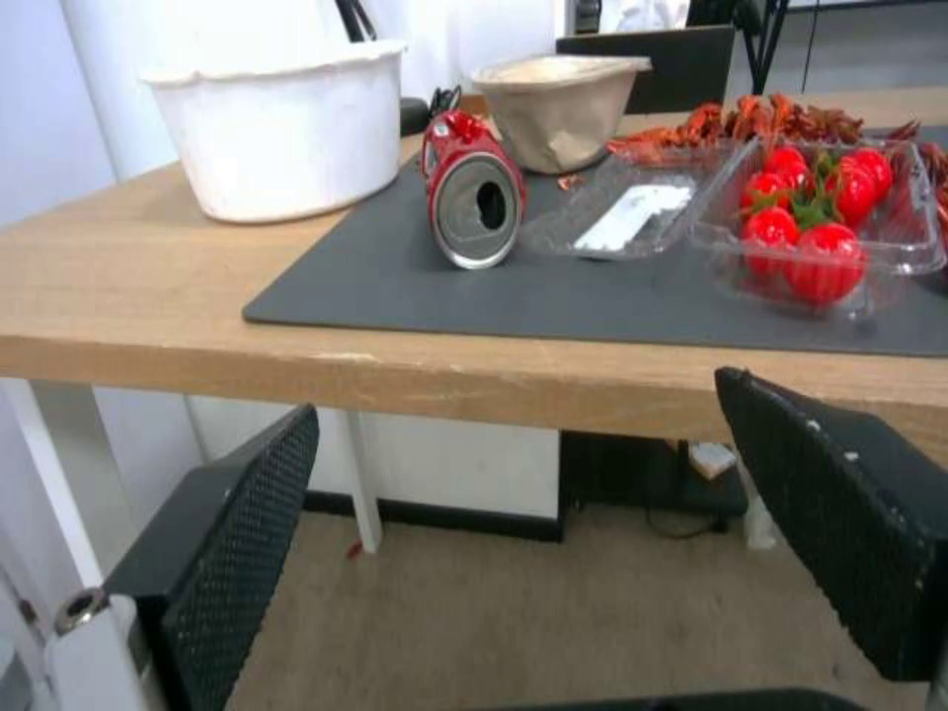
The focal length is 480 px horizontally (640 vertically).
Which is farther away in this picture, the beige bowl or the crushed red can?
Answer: The beige bowl
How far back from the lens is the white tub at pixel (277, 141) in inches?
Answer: 14.7 inches
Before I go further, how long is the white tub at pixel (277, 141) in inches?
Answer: 7.3 inches
